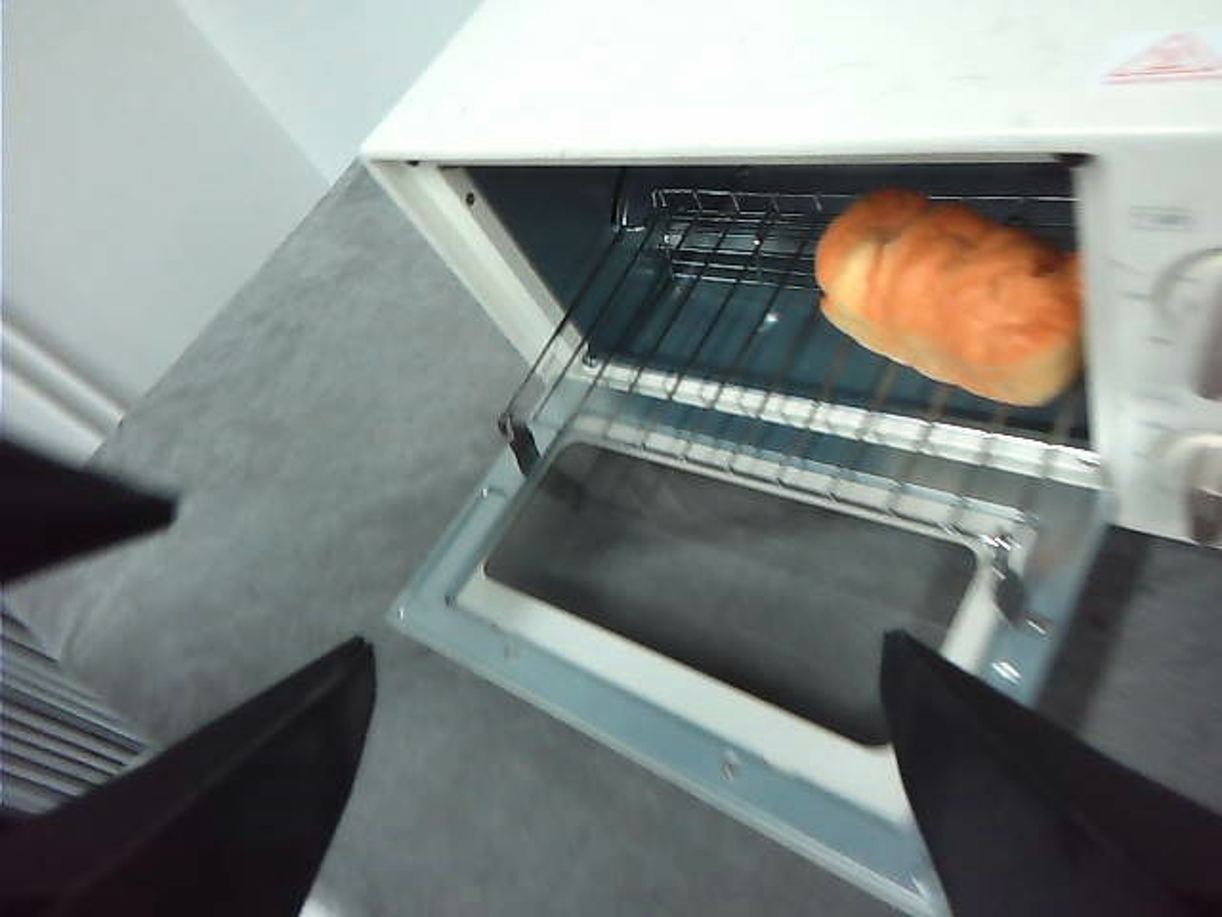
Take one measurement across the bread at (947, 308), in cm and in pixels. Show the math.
Real size ≈ 5.6 cm
Edges: (922, 371), (986, 218)
Size in the image = sqrt((986 - 922)^2 + (371 - 218)^2) = 166 px
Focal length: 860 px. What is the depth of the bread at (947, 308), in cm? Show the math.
Distance = focal length * real size / size in the image = 860 * 5.6 / 166 = 29.0 cm
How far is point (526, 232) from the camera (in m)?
0.43
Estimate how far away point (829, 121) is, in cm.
24.4
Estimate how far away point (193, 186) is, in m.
1.45
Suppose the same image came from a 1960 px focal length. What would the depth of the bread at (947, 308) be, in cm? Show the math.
Distance = focal length * real size / size in the image = 1960 * 5.6 / 166 = 66.1 cm
